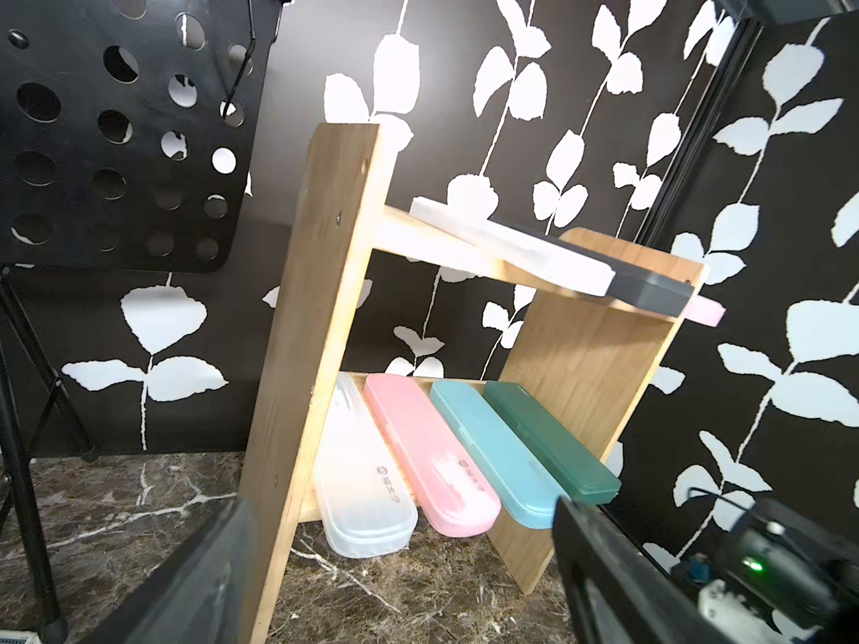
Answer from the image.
Is the teal case at <575, 468> positioned to the left or right of the gripper in this frame?
I'd say right.
